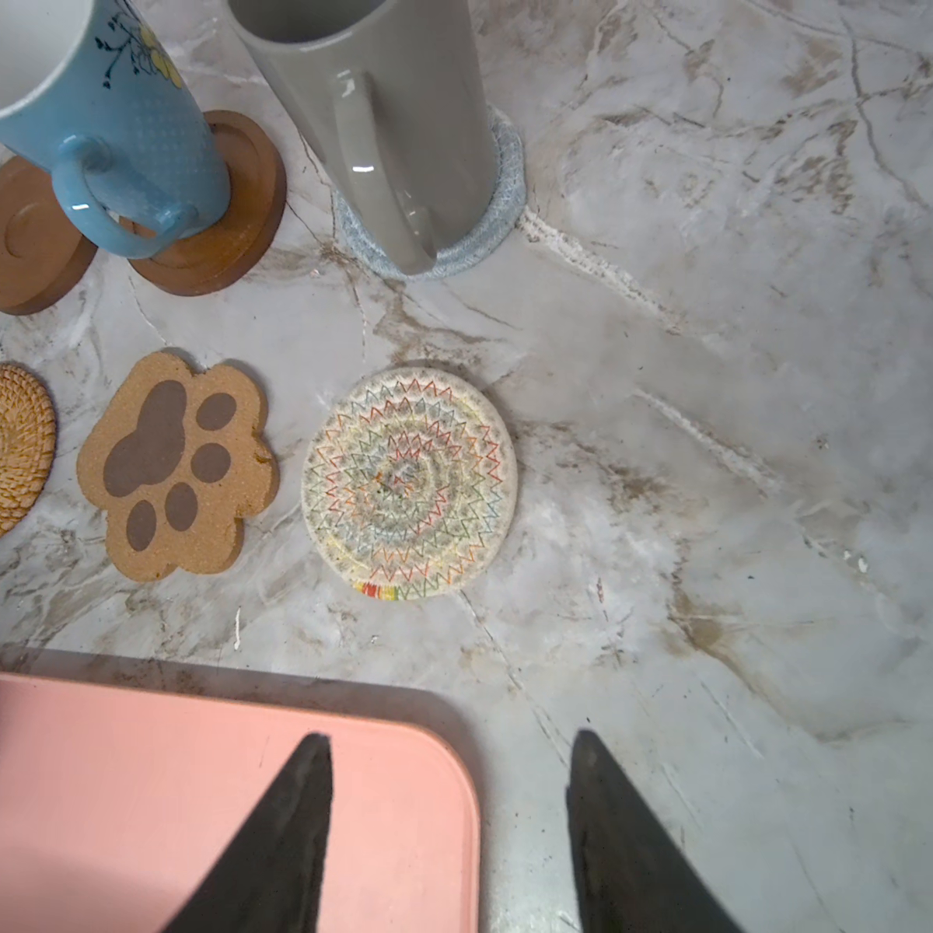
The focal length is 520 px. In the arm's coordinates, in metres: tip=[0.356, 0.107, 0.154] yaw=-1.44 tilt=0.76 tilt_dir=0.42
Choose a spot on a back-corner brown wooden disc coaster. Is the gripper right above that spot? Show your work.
Back-corner brown wooden disc coaster: pixel (22, 250)
Where the gripper would land: (535, 674)
Error right in the picture ≈ -0.324 m
Error up in the picture ≈ 0.233 m
Picture right, in the arm's axes = (cos(yaw), sin(yaw)) = (cos(-1.44), sin(-1.44)) = (0.130, -0.991)
Picture up, in the arm's axes = (-sin(yaw), cos(yaw)) = (0.991, 0.130)
Move = error right · picture right + error up · picture up = -0.324 · (0.130, -0.991) + 0.233 · (0.991, 0.130) = (0.189, 0.351) m
Goal = tip + move = (0.356, 0.107) + (0.189, 0.351) = (0.545, 0.458) m
Length of the move = √(0.189² + 0.351²) = 0.399 m
Lined up (within 0.02 m)? 0.399 ≥ 0.02, so no
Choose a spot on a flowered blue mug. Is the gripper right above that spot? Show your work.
Flowered blue mug: pixel (59, 72)
Where the gripper would land: (535, 674)
Error right in the picture ≈ -0.163 m
Error up in the picture ≈ 0.210 m
Picture right, in the arm's axes = (cos(yaw), sin(yaw)) = (cos(-1.44), sin(-1.44)) = (0.130, -0.991)
Picture up, in the arm's axes = (-sin(yaw), cos(yaw)) = (0.991, 0.130)
Move = error right · picture right + error up · picture up = -0.163 · (0.130, -0.991) + 0.210 · (0.991, 0.130) = (0.187, 0.189) m
Goal = tip + move = (0.356, 0.107) + (0.187, 0.189) = (0.543, 0.296) m
Length of the move = √(0.187² + 0.189²) = 0.266 m
Lined up (within 0.02 m)? 0.266 ≥ 0.02, so no
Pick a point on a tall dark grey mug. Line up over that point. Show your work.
Tall dark grey mug: pixel (370, 69)
Where the gripper would land: (535, 674)
Error right in the picture ≈ -0.035 m
Error up in the picture ≈ 0.181 m
Picture right, in the arm's axes = (cos(yaw), sin(yaw)) = (cos(-1.44), sin(-1.44)) = (0.130, -0.991)
Picture up, in the arm's axes = (-sin(yaw), cos(yaw)) = (0.991, 0.130)
Move = error right · picture right + error up · picture up = -0.035 · (0.130, -0.991) + 0.181 · (0.991, 0.130) = (0.175, 0.058) m
Goal = tip + move = (0.356, 0.107) + (0.175, 0.058) = (0.531, 0.165) m
Length of the move = √(0.175² + 0.058²) = 0.184 m
Lined up before moving (within 0.02 m)? 0.184 ≥ 0.02, so no
